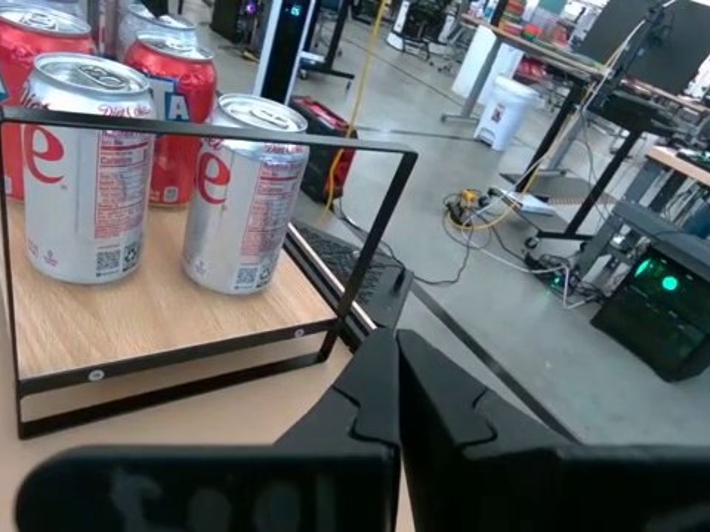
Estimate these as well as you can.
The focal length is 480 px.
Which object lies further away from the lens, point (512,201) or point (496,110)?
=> point (496,110)
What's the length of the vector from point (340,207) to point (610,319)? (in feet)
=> 5.3
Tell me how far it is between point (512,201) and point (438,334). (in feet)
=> 5.1
